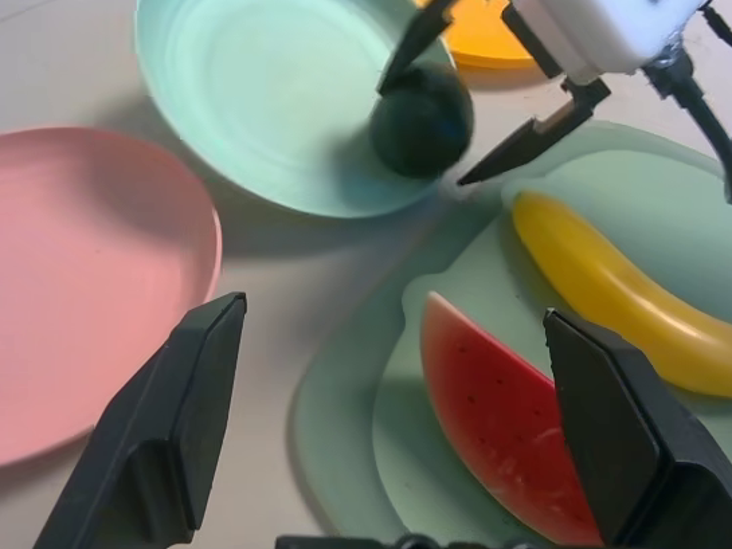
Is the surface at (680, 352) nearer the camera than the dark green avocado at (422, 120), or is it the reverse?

The surface at (680, 352)

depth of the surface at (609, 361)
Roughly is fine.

10 cm

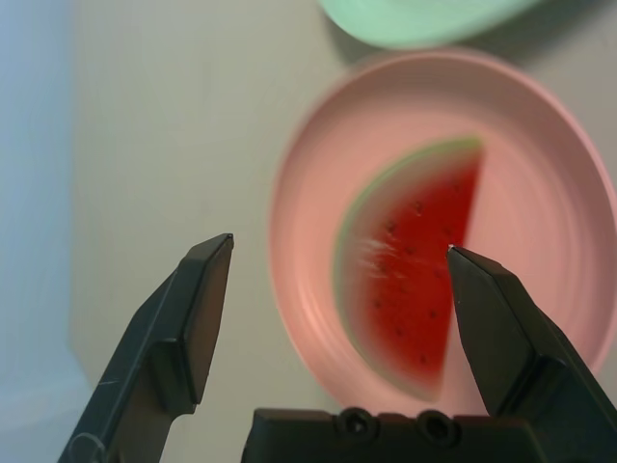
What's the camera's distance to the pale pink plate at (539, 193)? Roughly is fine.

16 cm

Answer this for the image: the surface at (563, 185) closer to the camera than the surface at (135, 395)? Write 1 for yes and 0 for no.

0

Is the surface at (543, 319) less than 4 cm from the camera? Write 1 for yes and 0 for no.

0

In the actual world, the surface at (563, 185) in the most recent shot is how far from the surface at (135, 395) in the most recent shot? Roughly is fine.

17 cm

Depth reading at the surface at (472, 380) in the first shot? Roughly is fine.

18 cm

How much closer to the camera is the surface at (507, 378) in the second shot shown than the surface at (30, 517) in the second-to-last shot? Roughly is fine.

13 cm

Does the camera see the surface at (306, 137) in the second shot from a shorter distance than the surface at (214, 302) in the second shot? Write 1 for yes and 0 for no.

0

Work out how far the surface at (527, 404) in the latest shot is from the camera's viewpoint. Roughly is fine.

8 cm

